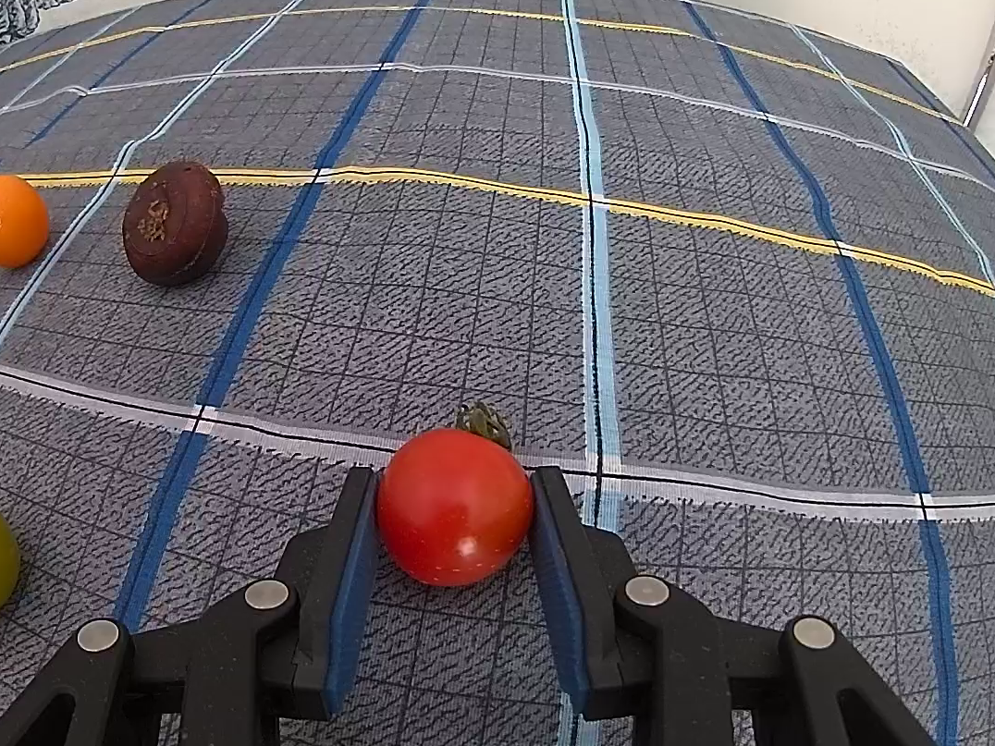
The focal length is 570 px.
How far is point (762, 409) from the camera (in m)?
0.141
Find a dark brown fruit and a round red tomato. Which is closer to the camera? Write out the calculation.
Dark brown fruit: at (174, 228), depth ≈ 16.0 cm
Round red tomato: at (451, 495), depth ≈ 10.3 cm
Depths: 10.3 < 16.0
Closer to the camera: round red tomato
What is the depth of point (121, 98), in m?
0.282
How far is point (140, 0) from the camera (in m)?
0.541
